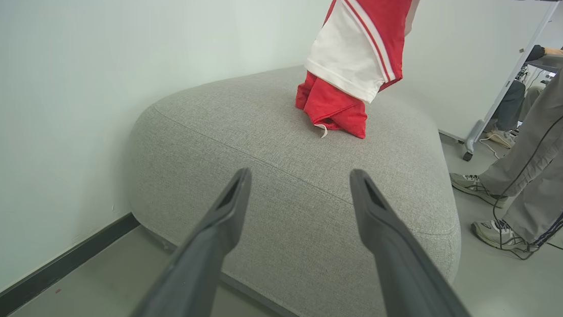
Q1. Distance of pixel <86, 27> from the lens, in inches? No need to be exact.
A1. I'd estimate 14in.

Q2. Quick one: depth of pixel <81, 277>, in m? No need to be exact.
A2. I'd say 0.47m.

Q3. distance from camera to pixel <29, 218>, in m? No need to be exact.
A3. It's 0.38m away.

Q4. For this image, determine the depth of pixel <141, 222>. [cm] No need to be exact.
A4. Pixel <141, 222> sits about 47cm away.

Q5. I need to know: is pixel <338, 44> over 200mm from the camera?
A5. Yes

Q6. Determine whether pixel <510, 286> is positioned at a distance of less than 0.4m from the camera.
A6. No

